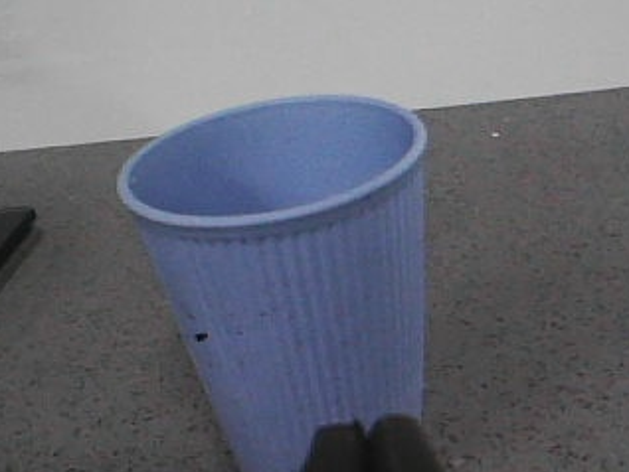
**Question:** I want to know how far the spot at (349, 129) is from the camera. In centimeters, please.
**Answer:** 29

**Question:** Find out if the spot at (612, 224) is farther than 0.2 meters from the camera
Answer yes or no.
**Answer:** yes

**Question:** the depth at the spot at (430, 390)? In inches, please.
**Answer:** 13

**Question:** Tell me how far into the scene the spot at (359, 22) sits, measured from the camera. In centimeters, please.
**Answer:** 56

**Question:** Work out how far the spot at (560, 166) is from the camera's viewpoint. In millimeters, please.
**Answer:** 467

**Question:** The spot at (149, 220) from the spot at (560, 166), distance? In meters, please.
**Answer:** 0.28

